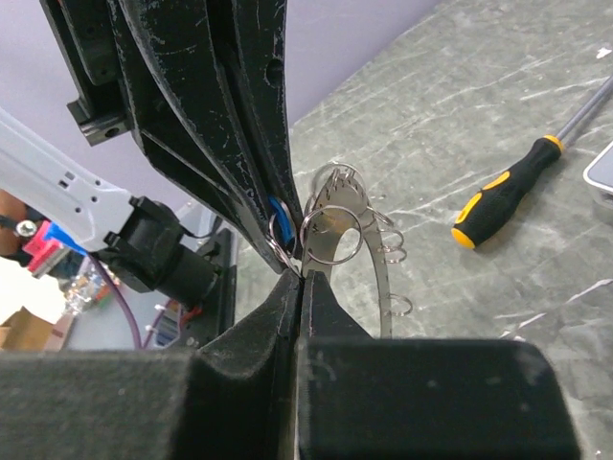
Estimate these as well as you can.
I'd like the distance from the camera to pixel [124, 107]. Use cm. Approximately 17.1 cm.
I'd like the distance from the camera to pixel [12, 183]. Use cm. Approximately 38.3 cm.
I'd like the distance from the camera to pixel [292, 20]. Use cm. Approximately 61.4 cm.
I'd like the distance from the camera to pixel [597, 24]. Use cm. Approximately 35.6 cm.
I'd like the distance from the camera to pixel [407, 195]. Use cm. Approximately 39.5 cm.
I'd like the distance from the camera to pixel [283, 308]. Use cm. Approximately 10.5 cm.
